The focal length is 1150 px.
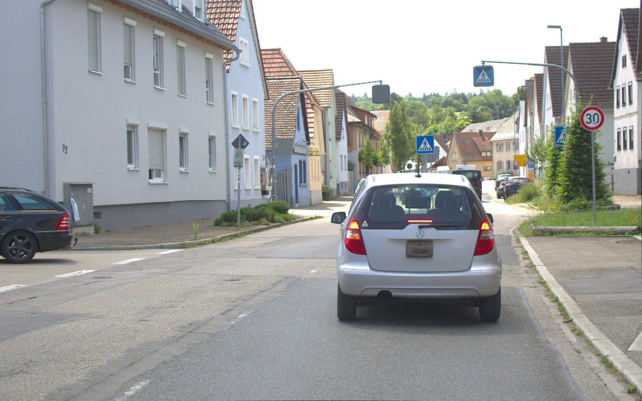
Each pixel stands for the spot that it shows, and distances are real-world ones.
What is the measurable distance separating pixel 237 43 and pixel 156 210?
9.48 metres

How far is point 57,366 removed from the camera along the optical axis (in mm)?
9311

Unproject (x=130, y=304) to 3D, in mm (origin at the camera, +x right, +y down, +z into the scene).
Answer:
(-2295, 1309, 13946)

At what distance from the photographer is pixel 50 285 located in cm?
1685

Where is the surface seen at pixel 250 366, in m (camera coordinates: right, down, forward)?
(-0.56, 1.39, 9.43)

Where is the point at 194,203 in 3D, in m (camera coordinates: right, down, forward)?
(-4.25, 0.23, 38.98)

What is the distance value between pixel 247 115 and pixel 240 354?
37.3 metres

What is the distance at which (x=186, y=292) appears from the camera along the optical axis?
50.6ft

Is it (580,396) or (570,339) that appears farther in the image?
(570,339)

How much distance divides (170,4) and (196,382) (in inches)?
1155

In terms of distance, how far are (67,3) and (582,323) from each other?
65.1 feet

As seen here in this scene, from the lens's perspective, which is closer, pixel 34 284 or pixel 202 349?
pixel 202 349

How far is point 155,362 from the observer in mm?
9562

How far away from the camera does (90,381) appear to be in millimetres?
8712

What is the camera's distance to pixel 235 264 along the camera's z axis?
20.6 metres

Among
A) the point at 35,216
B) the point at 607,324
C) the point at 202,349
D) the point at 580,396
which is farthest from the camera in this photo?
the point at 35,216

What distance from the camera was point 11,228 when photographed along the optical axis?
69.1 ft

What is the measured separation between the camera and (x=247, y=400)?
8.08 meters

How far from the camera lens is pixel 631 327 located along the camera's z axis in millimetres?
11640

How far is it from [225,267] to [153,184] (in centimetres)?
1521

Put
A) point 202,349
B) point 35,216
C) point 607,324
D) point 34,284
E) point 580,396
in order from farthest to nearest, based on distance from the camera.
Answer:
point 35,216 → point 34,284 → point 607,324 → point 202,349 → point 580,396

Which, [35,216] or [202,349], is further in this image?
[35,216]

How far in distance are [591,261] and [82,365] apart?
12678 mm
